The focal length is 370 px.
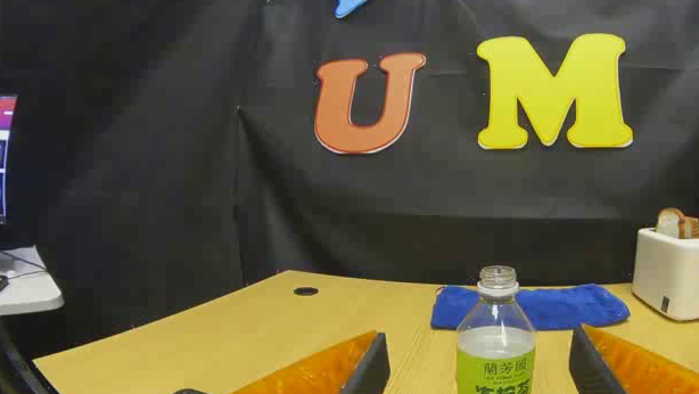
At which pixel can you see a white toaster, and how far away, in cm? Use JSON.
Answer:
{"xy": [682, 271], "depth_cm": 36.2}

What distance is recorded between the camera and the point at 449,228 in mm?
760

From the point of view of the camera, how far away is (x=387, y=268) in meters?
0.83

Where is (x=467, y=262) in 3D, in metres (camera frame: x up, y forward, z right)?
(-0.164, 0.745, 0.249)

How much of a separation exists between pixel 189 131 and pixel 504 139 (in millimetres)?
791

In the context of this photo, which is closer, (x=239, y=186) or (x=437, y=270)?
(x=437, y=270)

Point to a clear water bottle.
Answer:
(495, 366)

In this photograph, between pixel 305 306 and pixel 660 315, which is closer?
pixel 660 315

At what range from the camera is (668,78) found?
1.679 ft

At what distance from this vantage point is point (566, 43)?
2.055 feet

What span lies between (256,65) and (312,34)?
20.2 cm

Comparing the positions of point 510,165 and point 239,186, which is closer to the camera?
point 510,165

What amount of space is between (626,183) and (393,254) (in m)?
0.55

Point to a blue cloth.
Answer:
[531, 305]

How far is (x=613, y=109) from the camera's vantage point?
22.97 inches

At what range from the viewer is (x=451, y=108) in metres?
0.76

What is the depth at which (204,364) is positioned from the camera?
0.42 m

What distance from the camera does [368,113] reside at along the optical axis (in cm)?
86.2

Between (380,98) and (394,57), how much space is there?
125 mm

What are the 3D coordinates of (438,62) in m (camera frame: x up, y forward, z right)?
(0.360, 0.780, 0.191)
